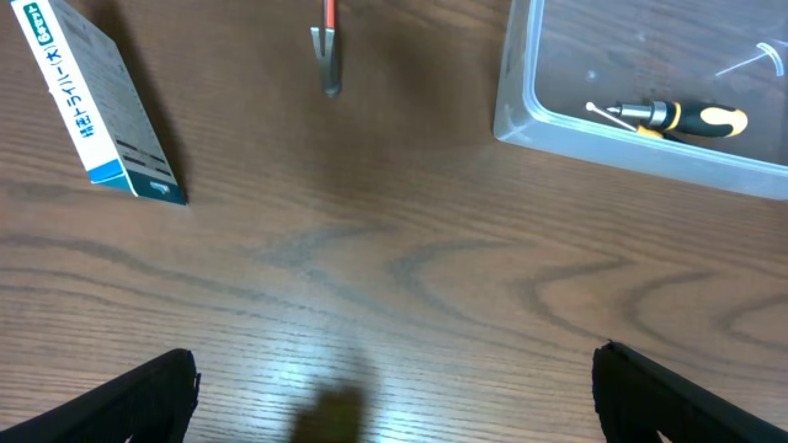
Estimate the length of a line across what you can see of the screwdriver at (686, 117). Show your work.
Actual size ≈ 12.2 cm
Endpoints: (609, 107), (747, 125)
Apparent size = √((747 - 609)² + (125 - 107)²) = 139 px
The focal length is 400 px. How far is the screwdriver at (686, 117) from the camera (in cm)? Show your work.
Distance from the camera = focal length · actual size / apparent size = 400 · 12.2 / 139 = 35.1 cm
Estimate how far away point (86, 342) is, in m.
0.299
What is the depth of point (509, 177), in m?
0.350
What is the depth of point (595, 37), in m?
0.369
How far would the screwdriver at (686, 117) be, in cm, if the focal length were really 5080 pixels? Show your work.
Distance from the camera = focal length · actual size / apparent size = 5080 · 12.2 / 139 = 445.9 cm
